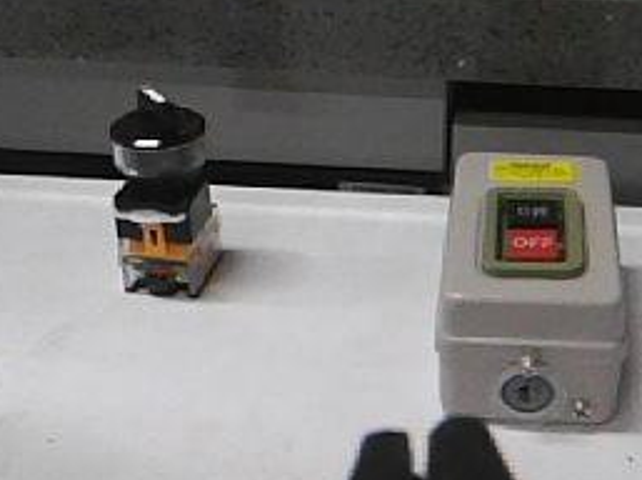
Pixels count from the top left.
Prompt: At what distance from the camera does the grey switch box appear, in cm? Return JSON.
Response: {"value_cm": 38.2}

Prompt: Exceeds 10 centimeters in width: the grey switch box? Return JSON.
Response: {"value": false}

